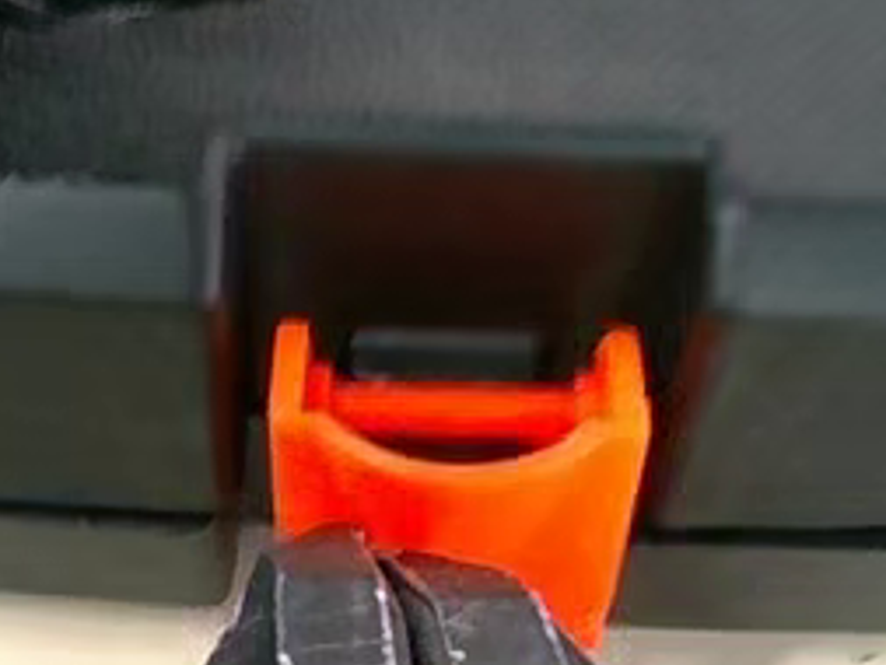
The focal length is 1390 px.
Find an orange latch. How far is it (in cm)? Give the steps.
Pixel: (516, 481)
Endpoints: (276, 481), (640, 488)
Apparent size = √((640 − 276)² + (488 − 481)²) = 364 px
Real size ≈ 2.6 cm
Distance = focal length × real size / apparent size = 1390 × 2.6 / 364 = 9.9 cm
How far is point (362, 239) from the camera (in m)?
0.104
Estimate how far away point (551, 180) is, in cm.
9.9
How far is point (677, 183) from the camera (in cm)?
9.9
